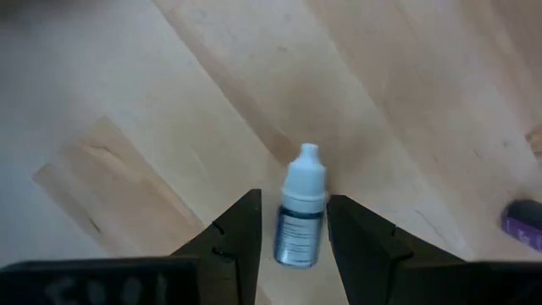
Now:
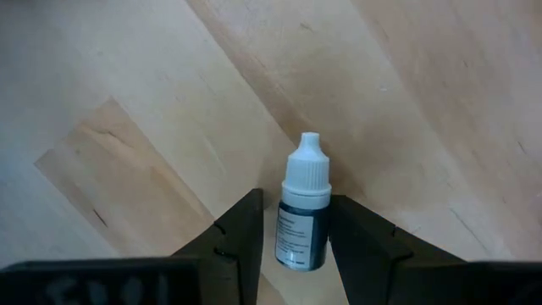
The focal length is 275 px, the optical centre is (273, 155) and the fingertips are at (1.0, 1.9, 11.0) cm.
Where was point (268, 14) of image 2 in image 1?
[248, 39]
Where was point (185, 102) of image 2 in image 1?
[172, 118]
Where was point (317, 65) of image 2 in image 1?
[292, 83]
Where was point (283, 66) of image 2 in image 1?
[262, 85]
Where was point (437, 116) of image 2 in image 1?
[402, 127]
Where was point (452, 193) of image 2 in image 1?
[418, 195]
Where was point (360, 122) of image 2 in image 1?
[333, 133]
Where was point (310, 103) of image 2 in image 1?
[286, 117]
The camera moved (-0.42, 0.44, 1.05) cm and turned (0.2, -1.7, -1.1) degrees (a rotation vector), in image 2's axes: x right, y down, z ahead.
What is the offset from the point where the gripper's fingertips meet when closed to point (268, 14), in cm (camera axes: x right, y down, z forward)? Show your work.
In image 1: (248, 39)
Lens distortion: small
Without the rotation = (248, 39) rotated by (-0.2, 1.7, 1.1) degrees = (258, 40)
Shift in y = 40 - 14 = 26 px
Pixels from centre = 40 - 155 = -115 px
Depth = (focal length × move down - pixels from centre × move ahead) / shift = (275 × 0.44 - (-115) × 1.05) / 26 = (121 - (-120.75)) / 26 = 241.75 / 26 = 9.3 cm
Right of the camera = (x - centre x) × depth / focal length = (268 - 273) × 9.3 / 275 = -0.2 cm
Down from the camera = (y - centre y) × depth / focal length = (14 - 155) × 9.3 / 275 = -4.8 cm
Offset = (right, down, depth) - fingertips = (-0.2, -4.8, 9.3) - (1.0, 1.9, 11.0) = (-1.2, -6.7, -1.7) cm
If I closed now, would that point be between the fingertips? no
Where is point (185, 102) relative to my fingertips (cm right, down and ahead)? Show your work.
In image 1: (172, 118)
Lens distortion: small
Without the rotation = (172, 118) rotated by (-0.2, 1.7, 1.1) degrees = (182, 118)
Shift in y = 118 - 102 = 16 px
Pixels from centre = 118 - 155 = -37 px
Depth = (focal length × move down - pixels from centre × move ahead) / shift = (275 × 0.44 - (-37) × 1.05) / 16 = (121 - (-38.85)) / 16 = 159.85 / 16 = 10.0 cm
Right of the camera = (x - centre x) × depth / focal length = (185 - 273) × 10.0 / 275 = -3.2 cm
Down from the camera = (y - centre y) × depth / focal length = (102 - 155) × 10.0 / 275 = -1.9 cm
Offset = (right, down, depth) - fingertips = (-3.2, -1.9, 10.0) - (1.0, 1.9, 11.0) = (-4.2, -3.8, -1.0) cm
If I closed now, would that point be between the fingertips? no
